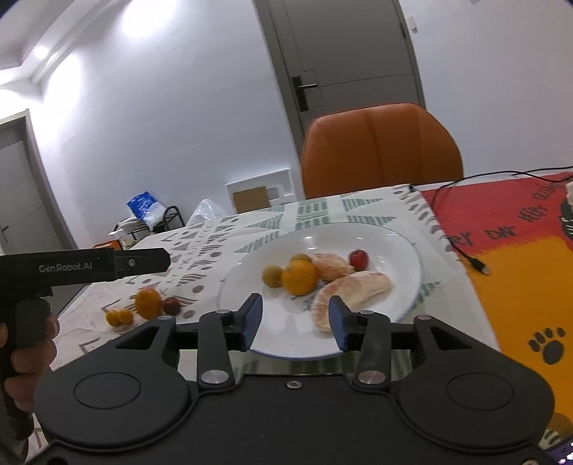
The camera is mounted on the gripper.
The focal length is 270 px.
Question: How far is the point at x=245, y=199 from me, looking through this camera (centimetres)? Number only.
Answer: 180.1

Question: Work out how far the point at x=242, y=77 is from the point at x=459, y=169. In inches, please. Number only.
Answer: 55.9

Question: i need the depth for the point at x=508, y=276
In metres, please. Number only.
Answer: 0.222

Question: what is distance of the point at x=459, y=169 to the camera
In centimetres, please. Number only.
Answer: 63.9

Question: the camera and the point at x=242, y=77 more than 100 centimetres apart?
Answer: yep

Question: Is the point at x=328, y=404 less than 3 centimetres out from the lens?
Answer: nope

